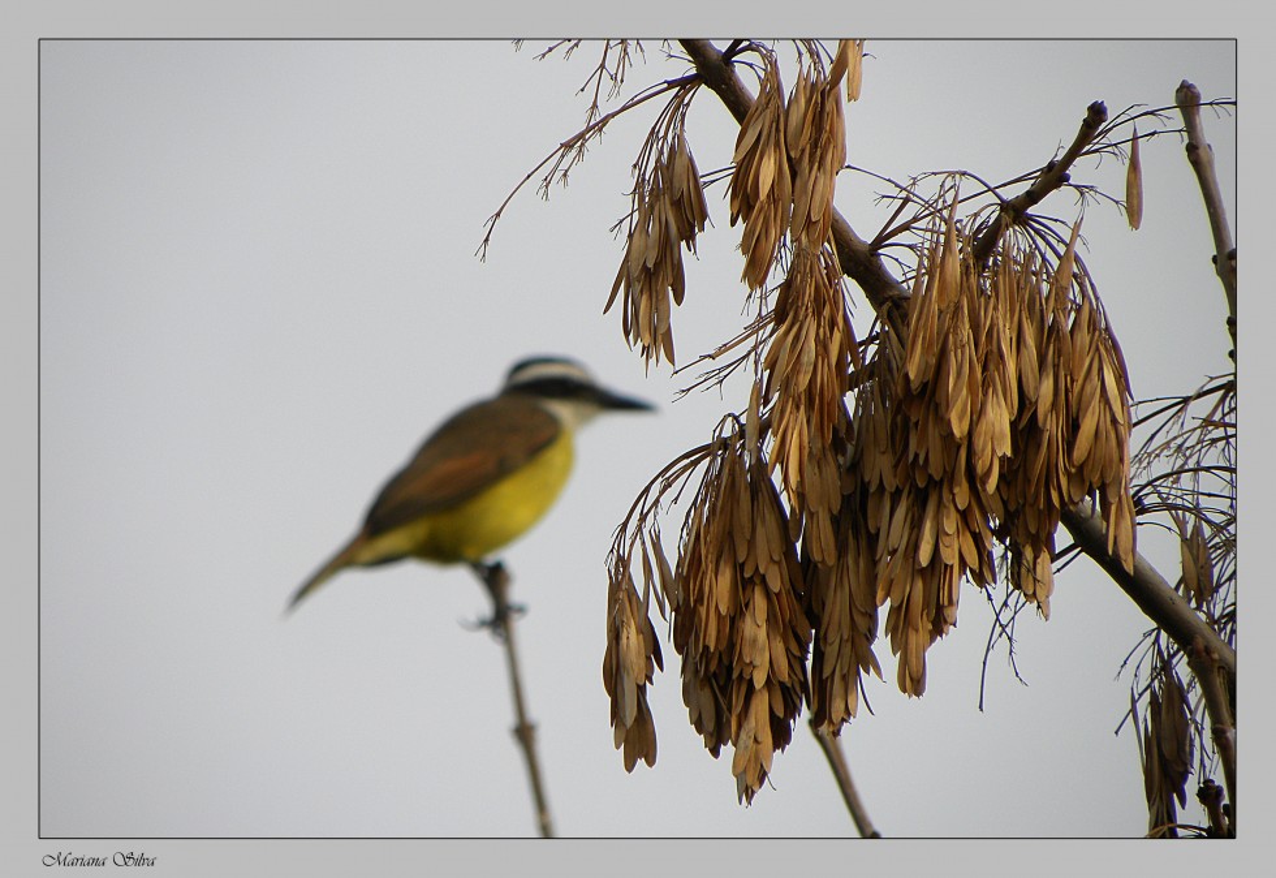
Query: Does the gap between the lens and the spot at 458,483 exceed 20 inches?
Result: Yes
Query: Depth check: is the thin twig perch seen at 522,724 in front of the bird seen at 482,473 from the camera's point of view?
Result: Yes
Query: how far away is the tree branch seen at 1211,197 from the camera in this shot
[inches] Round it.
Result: 35 inches
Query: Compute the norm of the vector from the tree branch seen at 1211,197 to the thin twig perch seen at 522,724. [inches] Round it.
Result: 15 inches
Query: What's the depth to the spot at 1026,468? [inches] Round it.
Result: 31 inches
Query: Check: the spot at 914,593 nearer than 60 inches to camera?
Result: Yes
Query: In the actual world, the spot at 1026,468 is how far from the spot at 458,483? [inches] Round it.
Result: 17 inches
